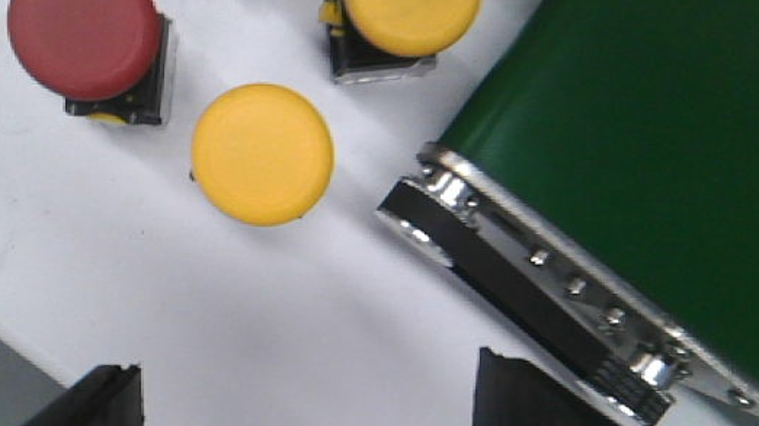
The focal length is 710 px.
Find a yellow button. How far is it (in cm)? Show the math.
Location: (263, 144)
Edges: (192, 154), (332, 154)
Span in the image = 332 - 192 = 140 px
True span ≈ 3.7 cm
Depth = focal length * true span / span in the image = 710 * 3.7 / 140 = 18.8 cm
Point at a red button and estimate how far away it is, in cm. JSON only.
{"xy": [82, 21], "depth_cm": 18.1}
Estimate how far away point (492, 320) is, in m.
0.271
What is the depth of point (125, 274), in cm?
26.1
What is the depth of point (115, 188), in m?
0.259
